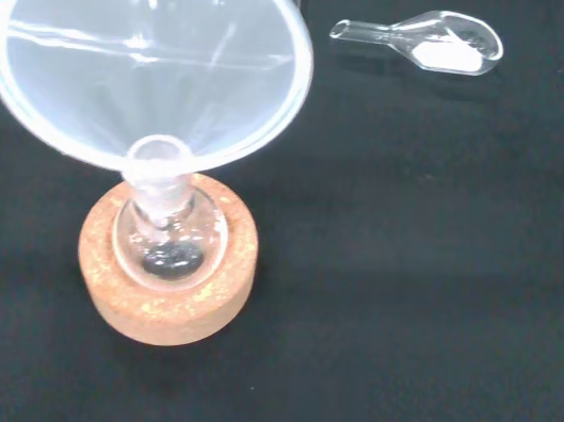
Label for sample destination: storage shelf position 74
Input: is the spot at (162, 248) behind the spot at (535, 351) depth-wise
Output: no
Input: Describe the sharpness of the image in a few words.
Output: Slightly soft and blurry.
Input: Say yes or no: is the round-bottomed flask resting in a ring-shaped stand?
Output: Yes, the flask is resting in a ring-shaped stand.
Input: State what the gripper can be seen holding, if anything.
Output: No gripper or held object visible.
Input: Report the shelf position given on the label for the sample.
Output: The sample should go to shelf position 74.
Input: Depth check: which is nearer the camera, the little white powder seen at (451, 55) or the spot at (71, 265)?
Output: the spot at (71, 265)
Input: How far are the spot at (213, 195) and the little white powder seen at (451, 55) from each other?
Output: 19.5 cm
